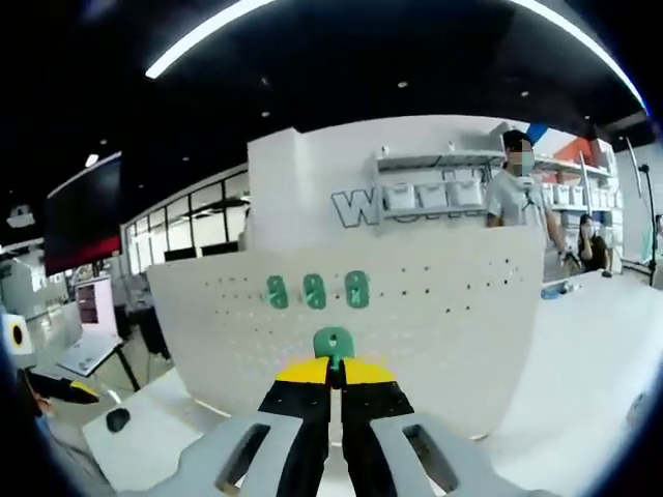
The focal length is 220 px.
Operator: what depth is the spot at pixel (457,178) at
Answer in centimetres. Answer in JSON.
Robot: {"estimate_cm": 229.8}
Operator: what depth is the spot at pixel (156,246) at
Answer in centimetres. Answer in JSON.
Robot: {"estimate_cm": 424.8}
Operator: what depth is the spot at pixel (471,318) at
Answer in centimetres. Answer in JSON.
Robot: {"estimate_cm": 21.8}
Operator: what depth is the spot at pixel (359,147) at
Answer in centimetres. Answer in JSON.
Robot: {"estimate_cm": 254.8}
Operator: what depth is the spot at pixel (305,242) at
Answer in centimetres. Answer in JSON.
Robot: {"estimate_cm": 270.2}
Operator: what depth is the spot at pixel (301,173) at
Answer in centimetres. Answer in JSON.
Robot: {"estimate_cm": 263.7}
